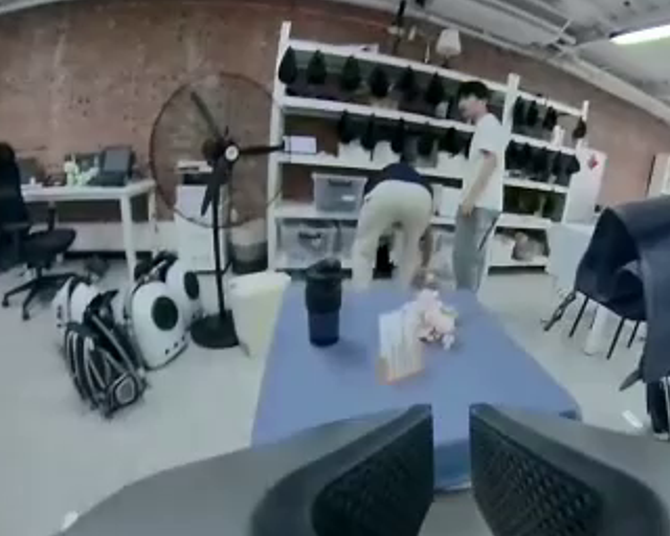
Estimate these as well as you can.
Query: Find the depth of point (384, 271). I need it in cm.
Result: Around 284.7 cm.
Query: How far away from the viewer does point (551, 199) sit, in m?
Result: Around 2.783 m.
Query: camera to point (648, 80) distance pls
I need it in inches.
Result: Around 101.5 in.
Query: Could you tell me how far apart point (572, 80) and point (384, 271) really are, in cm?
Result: Around 337.4 cm.
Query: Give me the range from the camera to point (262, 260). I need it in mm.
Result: Around 2930 mm.
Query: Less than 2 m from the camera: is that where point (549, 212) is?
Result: No.
